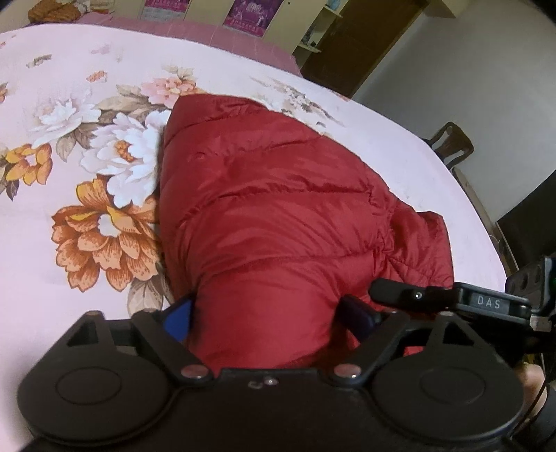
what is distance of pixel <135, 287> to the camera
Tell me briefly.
Close to 15 cm.

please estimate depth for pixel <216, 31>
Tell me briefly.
I'd say 131 cm.

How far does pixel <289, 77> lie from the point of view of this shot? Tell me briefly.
Roughly 54 cm from the viewpoint.

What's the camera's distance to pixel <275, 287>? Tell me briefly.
Looks like 12 cm.

